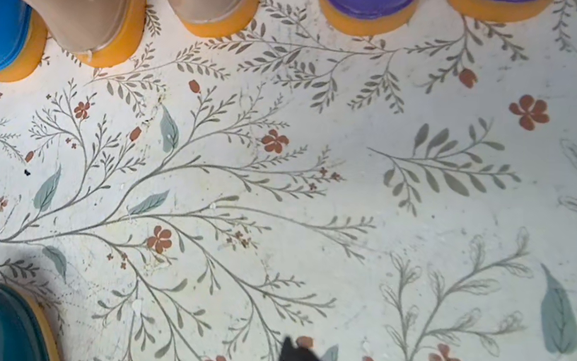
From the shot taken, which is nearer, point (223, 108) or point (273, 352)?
point (273, 352)

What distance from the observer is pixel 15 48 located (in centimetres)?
29.7

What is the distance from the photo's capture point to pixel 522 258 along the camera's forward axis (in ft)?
0.92

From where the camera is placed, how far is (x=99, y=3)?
10.52 inches

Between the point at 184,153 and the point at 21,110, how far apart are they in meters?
0.14

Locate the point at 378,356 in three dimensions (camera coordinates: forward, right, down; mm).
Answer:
(275, 39, 79)

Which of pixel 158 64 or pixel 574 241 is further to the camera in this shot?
pixel 158 64

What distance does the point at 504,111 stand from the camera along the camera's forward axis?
29.5 centimetres

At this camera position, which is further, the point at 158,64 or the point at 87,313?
the point at 158,64

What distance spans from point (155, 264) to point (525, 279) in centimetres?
18.6

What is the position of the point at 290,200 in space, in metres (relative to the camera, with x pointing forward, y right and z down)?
(0.293, -0.001, 0.010)

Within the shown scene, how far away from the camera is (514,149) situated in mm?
290

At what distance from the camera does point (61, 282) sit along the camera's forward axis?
11.55 inches

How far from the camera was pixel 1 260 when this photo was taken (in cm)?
30.0

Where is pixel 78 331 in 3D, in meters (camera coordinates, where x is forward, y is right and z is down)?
(0.287, -0.129, 0.089)

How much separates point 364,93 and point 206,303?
0.15 m

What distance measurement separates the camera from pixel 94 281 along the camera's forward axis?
292mm

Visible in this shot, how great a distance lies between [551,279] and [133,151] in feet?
0.74

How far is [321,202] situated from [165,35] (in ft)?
0.49

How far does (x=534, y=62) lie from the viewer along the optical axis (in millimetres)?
299

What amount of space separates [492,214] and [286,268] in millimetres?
105
